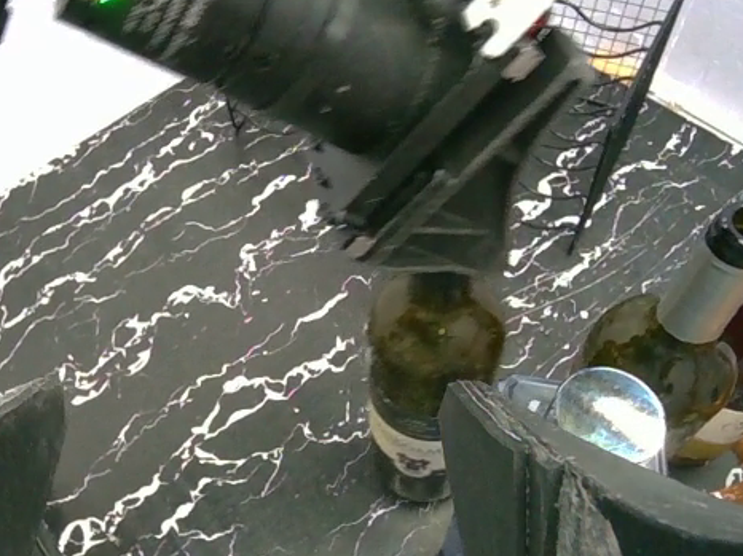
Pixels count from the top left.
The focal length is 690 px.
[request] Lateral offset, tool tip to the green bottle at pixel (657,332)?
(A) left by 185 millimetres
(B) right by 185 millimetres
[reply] B
